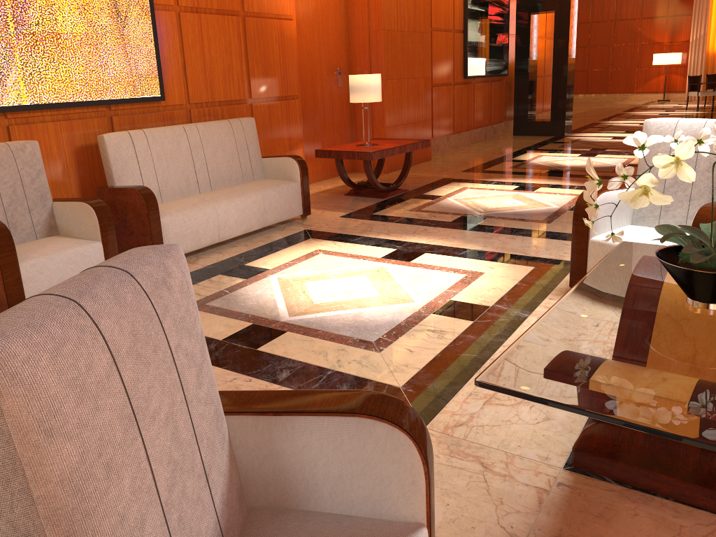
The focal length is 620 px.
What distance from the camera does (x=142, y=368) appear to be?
1022mm

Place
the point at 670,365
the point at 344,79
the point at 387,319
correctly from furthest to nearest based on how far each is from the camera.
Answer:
the point at 344,79 > the point at 387,319 > the point at 670,365

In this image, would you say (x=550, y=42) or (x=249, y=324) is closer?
(x=249, y=324)

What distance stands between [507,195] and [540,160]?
2588mm

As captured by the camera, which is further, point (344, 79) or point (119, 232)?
point (344, 79)

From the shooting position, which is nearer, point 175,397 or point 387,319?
point 175,397

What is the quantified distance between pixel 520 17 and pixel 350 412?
11483mm

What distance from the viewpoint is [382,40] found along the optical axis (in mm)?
7687

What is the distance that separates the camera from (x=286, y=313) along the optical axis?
11.4 ft

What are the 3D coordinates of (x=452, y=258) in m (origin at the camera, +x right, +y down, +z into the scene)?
(0.67, 0.10, 4.35)

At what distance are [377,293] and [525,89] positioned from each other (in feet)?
29.9

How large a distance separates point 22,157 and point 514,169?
5.90 m

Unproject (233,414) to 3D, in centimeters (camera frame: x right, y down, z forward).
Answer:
(-27, 37, 134)

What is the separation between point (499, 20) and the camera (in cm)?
1111

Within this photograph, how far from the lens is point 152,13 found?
4.91 metres

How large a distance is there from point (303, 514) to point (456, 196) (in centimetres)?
540

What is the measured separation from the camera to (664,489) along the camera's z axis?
6.15 ft

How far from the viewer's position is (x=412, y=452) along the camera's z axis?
1.27 meters

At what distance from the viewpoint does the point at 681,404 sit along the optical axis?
1460 millimetres

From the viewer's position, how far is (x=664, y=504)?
185 cm

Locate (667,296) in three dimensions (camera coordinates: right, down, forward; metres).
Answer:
(1.07, 0.18, 2.14)

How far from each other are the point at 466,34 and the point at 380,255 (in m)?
6.68

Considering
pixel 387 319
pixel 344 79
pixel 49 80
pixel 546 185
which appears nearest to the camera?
pixel 387 319
